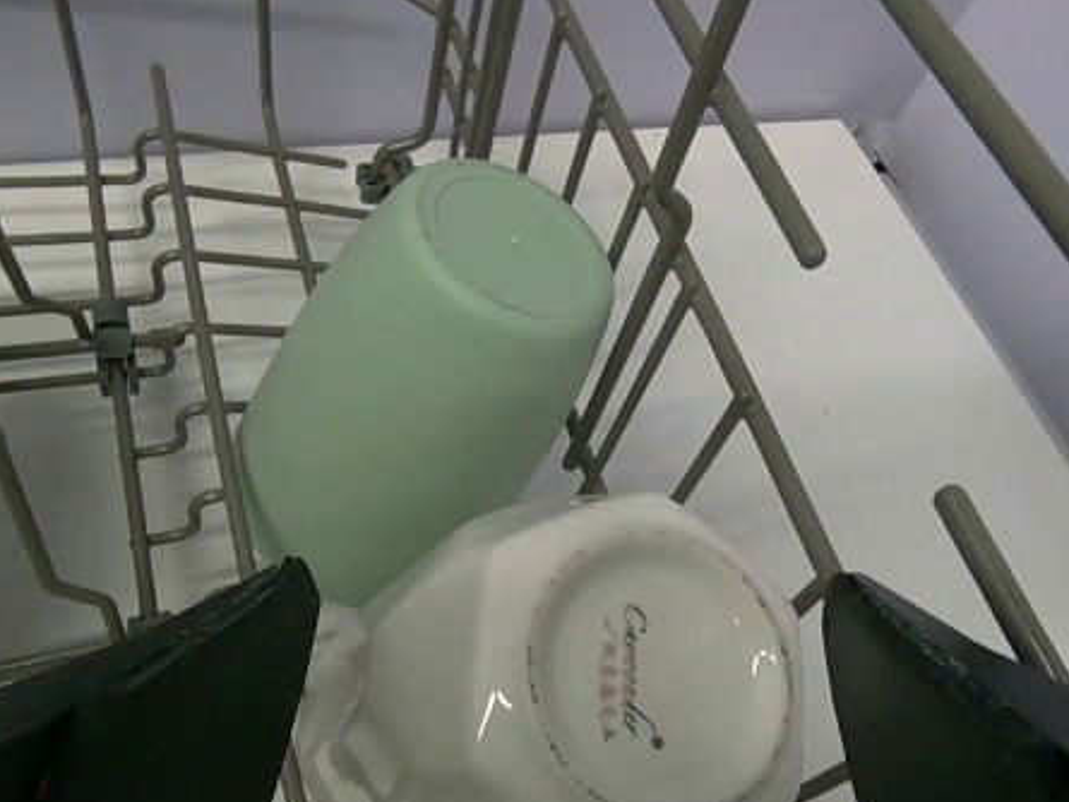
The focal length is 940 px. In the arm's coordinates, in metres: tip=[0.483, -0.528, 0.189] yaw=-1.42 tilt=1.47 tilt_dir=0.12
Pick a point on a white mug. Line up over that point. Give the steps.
White mug: at (556, 726)
Going straight down, the gripper lands at: (567, 590)
Offset right in the image ≈ -0.001 m
Offset up in the image ≈ -0.023 m
Image right, in the arm's axes = (cos(yaw), sin(yaw)) = (cos(-1.42), sin(-1.42)) = (0.150, -0.989)
Image up, in the arm's axes = (-sin(yaw), cos(yaw)) = (0.989, 0.150)
Move = offset right × image right + offset up × image up = -0.001 × (0.150, -0.989) + (-0.023) × (0.989, 0.150) = (-0.023, -0.002) m
Target = tip + move = (0.483, -0.528) + (-0.023, -0.002) = (0.460, -0.530) m
Distance to move = √((-0.023)² + (-0.002)²) = 0.023 m
Lined up already (within 0.02 m)? 0.023 ≥ 0.02, so no
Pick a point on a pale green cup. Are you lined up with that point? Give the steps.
Pale green cup: at (419, 390)
Going straight down, the gripper lands at: (567, 590)
Offset right in the image ≈ -0.026 m
Offset up in the image ≈ 0.054 m
Image right, in the arm's axes = (cos(yaw), sin(yaw)) = (cos(-1.42), sin(-1.42)) = (0.150, -0.989)
Image up, in the arm's axes = (-sin(yaw), cos(yaw)) = (0.989, 0.150)
Move = offset right × image right + offset up × image up = -0.026 × (0.150, -0.989) + 0.054 × (0.989, 0.150) = (0.050, 0.034) m
Target = tip + move = (0.483, -0.528) + (0.050, 0.034) = (0.533, -0.494) m
Distance to move = √(0.050² + 0.034²) = 0.060 m
Lined up (within 0.02 m)? 0.060 ≥ 0.02, so no
